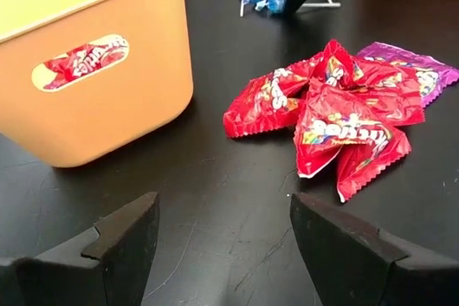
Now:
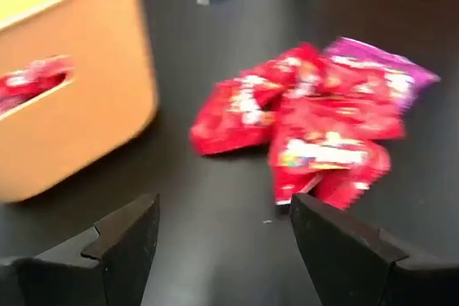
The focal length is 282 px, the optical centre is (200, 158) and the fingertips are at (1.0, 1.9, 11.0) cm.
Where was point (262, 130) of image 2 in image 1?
[289, 115]
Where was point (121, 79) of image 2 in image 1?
[166, 61]
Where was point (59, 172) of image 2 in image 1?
[108, 144]
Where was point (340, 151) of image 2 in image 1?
[360, 131]
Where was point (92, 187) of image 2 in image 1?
[134, 160]
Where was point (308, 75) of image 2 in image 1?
[336, 70]
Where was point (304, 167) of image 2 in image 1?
[325, 144]
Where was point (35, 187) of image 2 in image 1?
[86, 155]
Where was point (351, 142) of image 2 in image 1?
[370, 123]
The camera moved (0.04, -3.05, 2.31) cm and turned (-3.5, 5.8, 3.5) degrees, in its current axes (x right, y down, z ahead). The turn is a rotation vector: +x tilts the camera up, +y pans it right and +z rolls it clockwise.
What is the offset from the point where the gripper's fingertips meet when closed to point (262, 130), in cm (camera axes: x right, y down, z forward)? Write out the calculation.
Same point in image 1: (289, 115)
Lens distortion: small
Without the rotation = (289, 115) rotated by (3.5, -5.8, -3.5) degrees = (256, 94)
Shift in y = 94 - 130 = -36 px
Pixels from centre = 94 - 158 = -64 px
Depth = (focal length · move down - pixels from centre · move ahead) / shift = (282 · (-3.05) - (-64) · 2.31) / (-36) = (-860.1 - (-147.84)) / (-36) = -712.26 / (-36) = 19.8 cm
Right of the camera = (x - centre x) · depth / focal length = (262 - 200) · 19.8 / 282 = 4.4 cm
Down from the camera = (y - centre y) · depth / focal length = (130 - 158) · 19.8 / 282 = -2.0 cm
From the fingertips = (right, down, depth) - fingertips = (4.4, -2.0, 19.8) - (1.0, 1.9, 11.0) = (3.4, -3.9, 8.8) cm
Between the fingers? no
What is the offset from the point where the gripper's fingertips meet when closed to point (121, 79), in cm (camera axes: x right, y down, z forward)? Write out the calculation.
Same point in image 1: (166, 61)
Lens distortion: small
Without the rotation = (166, 61) rotated by (3.5, -5.8, -3.5) degrees = (129, 43)
Shift in y = 43 - 79 = -36 px
Pixels from centre = 43 - 158 = -115 px
Depth = (focal length · move down - pixels from centre · move ahead) / shift = (282 · (-3.05) - (-115) · 2.31) / (-36) = (-860.1 - (-265.65)) / (-36) = -594.45 / (-36) = 16.5 cm
Right of the camera = (x - centre x) · depth / focal length = (121 - 200) · 16.5 / 282 = -4.6 cm
Down from the camera = (y - centre y) · depth / focal length = (79 - 158) · 16.5 / 282 = -4.6 cm
From the fingertips = (right, down, depth) - fingertips = (-4.6, -4.6, 16.5) - (1.0, 1.9, 11.0) = (-5.6, -6.5, 5.5) cm
Between the fingers? no
